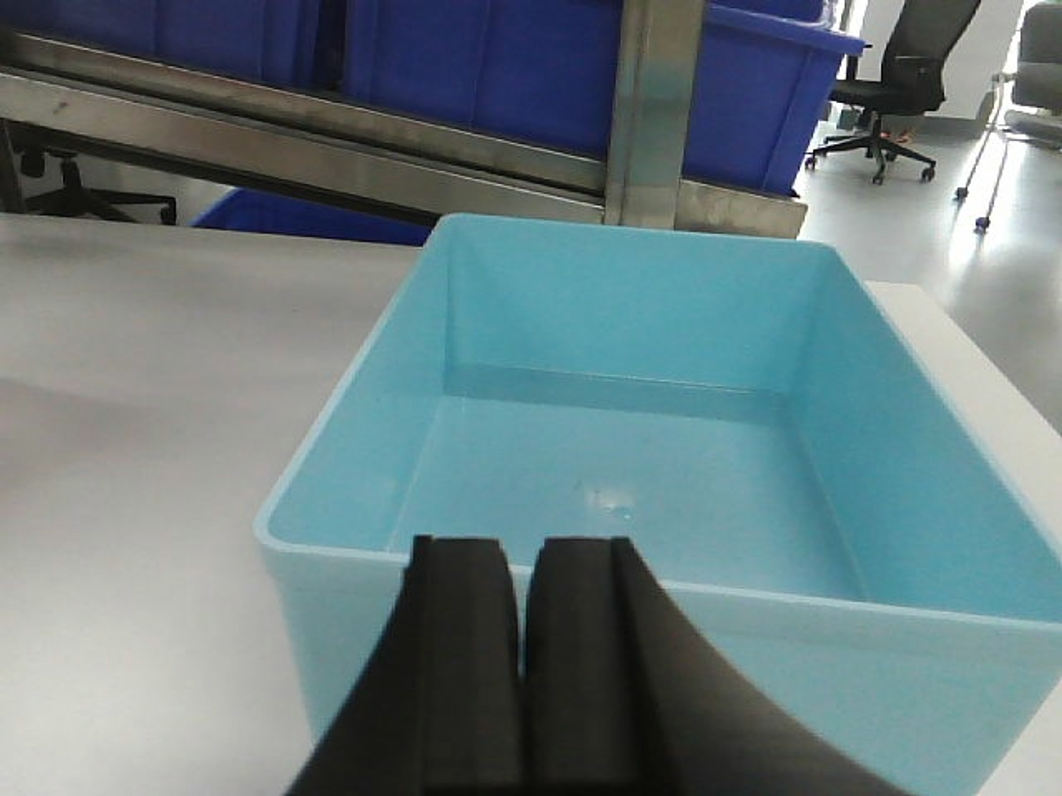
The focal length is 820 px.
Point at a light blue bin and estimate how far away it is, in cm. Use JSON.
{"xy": [706, 398], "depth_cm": 52.8}
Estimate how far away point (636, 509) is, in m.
0.420
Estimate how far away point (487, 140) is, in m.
0.779
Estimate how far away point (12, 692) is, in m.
0.308
